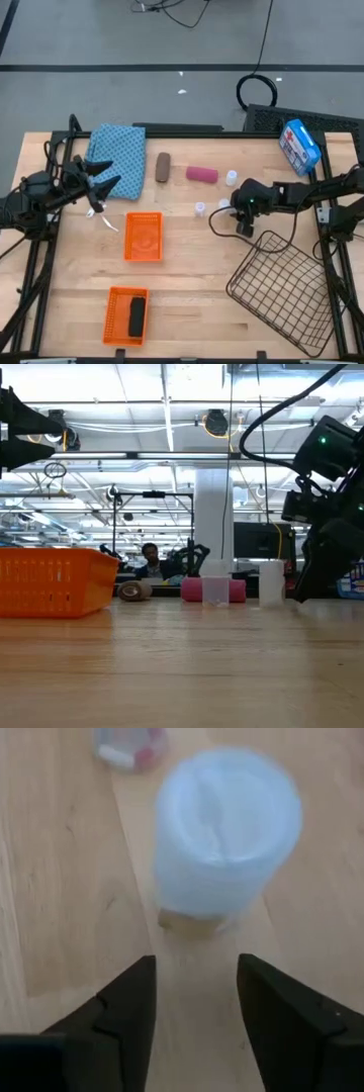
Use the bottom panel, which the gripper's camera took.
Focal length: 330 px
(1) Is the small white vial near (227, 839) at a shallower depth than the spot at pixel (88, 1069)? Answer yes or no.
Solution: No
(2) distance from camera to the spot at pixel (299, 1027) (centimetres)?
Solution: 6.7 cm
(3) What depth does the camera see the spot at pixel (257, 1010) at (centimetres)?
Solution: 8.8 cm
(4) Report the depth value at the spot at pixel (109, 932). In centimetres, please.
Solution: 12.0 cm
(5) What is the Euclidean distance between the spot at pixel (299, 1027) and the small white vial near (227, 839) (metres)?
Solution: 0.042 m
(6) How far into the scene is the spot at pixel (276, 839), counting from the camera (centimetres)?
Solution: 7.1 cm
